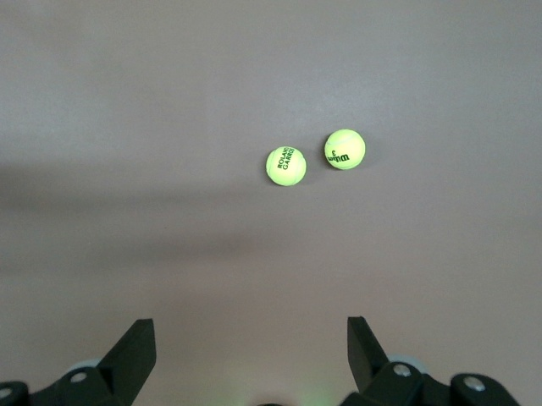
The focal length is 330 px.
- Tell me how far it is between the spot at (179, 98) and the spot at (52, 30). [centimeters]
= 24.5
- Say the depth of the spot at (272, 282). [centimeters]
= 64.5
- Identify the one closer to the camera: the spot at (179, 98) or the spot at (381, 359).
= spot at (381, 359)
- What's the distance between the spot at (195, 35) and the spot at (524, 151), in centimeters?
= 62.2
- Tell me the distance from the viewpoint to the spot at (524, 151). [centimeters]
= 58.8
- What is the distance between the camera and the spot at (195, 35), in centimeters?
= 56.2
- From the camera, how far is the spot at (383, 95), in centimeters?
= 57.6
